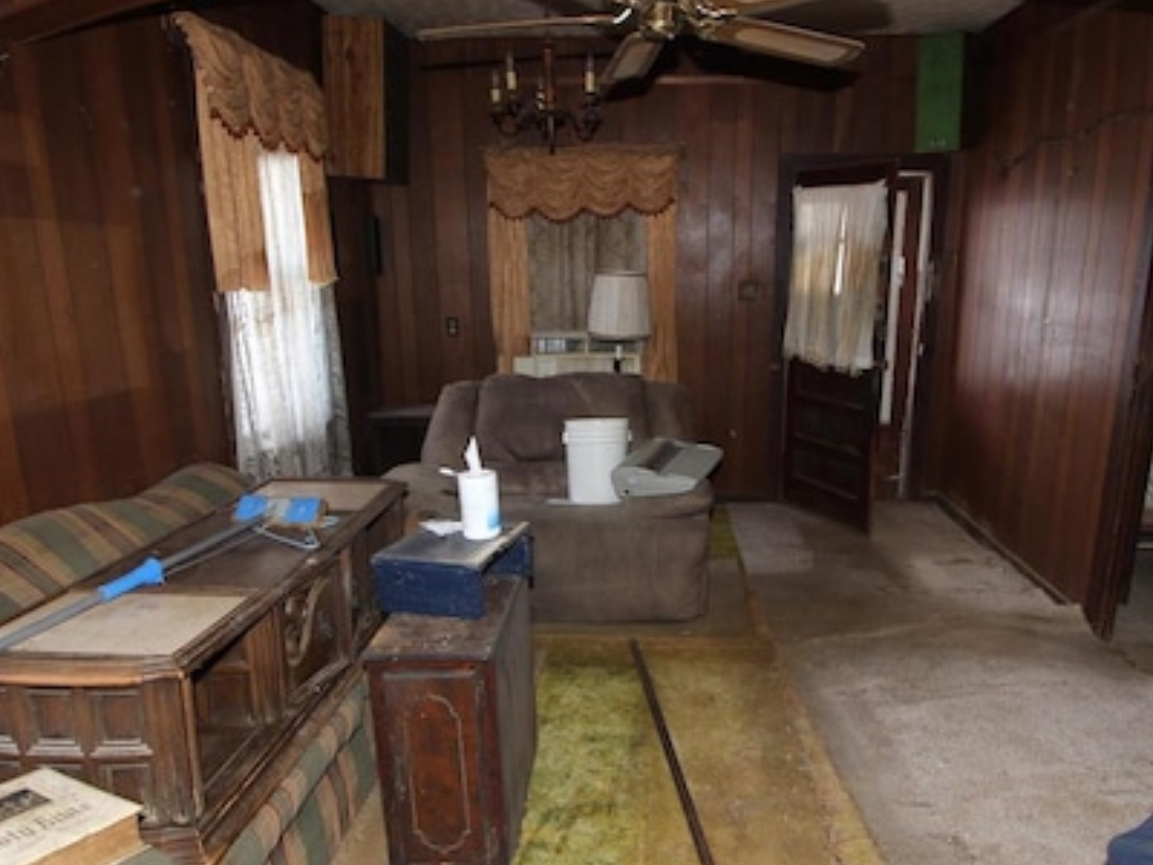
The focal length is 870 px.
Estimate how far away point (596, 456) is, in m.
3.824
